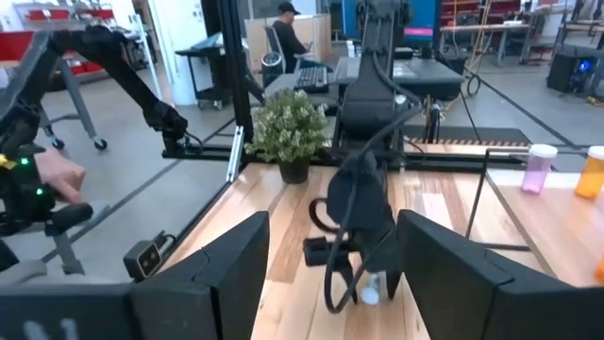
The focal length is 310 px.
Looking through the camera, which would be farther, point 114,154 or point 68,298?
point 114,154

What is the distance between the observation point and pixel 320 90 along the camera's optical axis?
4.204ft

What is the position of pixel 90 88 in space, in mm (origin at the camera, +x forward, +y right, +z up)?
(5174, -3695, 1413)

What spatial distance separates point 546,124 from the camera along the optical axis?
321.7 cm

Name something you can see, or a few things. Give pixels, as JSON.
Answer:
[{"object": "person", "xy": [288, 27]}]

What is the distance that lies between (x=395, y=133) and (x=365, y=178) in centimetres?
8.6

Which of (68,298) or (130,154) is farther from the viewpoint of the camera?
(130,154)

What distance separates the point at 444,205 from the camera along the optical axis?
64.2 cm

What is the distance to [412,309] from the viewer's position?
0.423m

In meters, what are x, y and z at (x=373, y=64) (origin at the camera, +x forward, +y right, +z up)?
(0.399, 0.088, 0.139)

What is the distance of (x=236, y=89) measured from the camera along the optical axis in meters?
0.780

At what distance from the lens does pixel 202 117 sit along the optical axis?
411.9 centimetres

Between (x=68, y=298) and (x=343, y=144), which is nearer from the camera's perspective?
(x=68, y=298)

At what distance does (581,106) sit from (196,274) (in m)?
5.023

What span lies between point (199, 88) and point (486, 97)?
4.103 m

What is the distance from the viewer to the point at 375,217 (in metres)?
0.316

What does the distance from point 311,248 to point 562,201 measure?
322mm

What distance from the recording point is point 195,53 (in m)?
4.174
